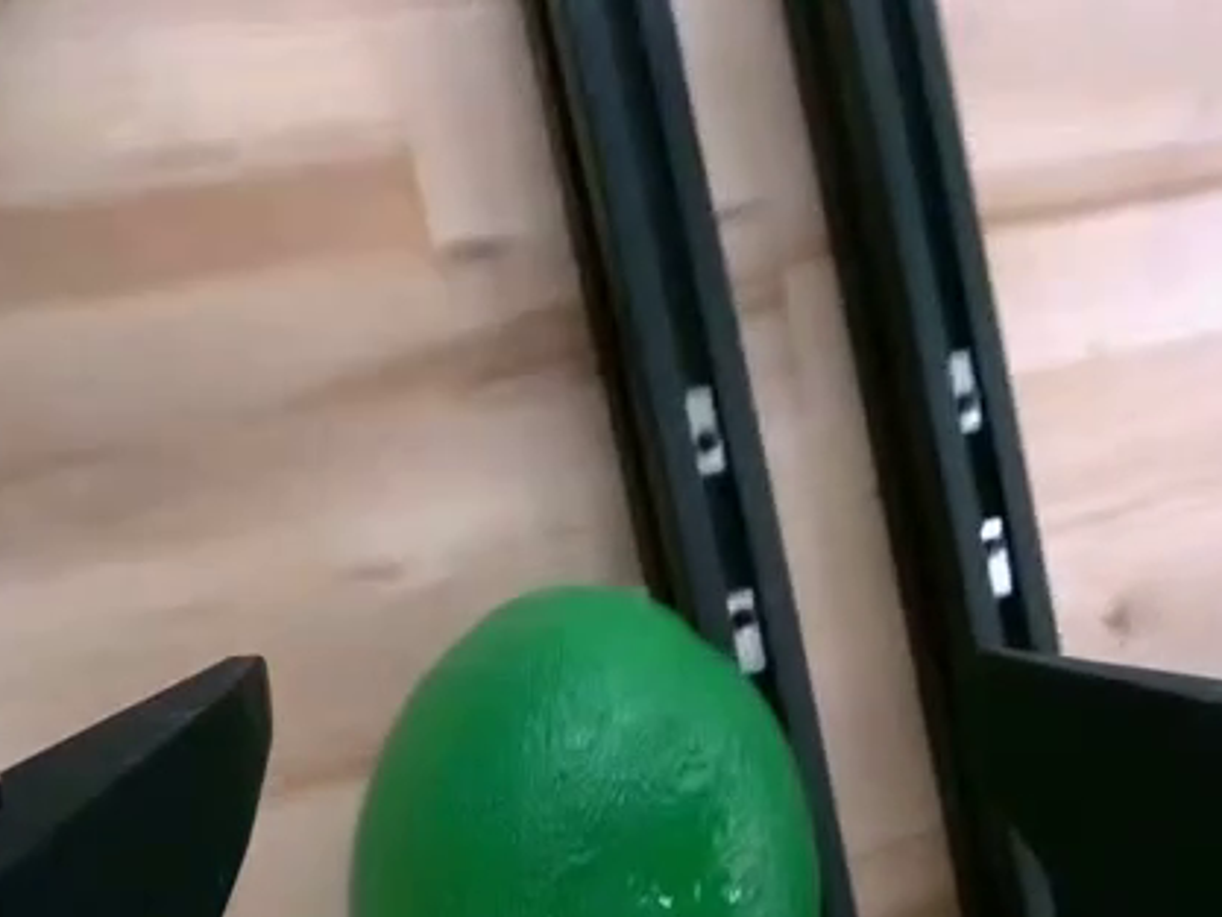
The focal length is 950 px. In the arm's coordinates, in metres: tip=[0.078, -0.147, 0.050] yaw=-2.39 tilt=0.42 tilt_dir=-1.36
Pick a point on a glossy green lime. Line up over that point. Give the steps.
Glossy green lime: at (587, 877)
Where the gripper would land: (569, 657)
Offset right in the picture ~ -0.001 m
Offset up in the picture ~ -0.027 m
Picture right, in the arm's axes = (cos(yaw), sin(yaw)) = (cos(-2.39), sin(-2.39)) = (-0.731, -0.683)
Picture up, in the arm's axes = (-sin(yaw), cos(yaw)) = (0.683, -0.731)
Move = offset right * picture right + offset up * picture up = -0.001 * (-0.731, -0.683) + (-0.027) * (0.683, -0.731) = (-0.018, 0.020) m
Goal = tip + move = (0.078, -0.147) + (-0.018, 0.020) = (0.060, -0.127) m
Distance to move = sqrt((-0.018)**2 + 0.020**2) = 0.027 m
Lined up already (within 0.02 m)? 0.027 >= 0.02, so no
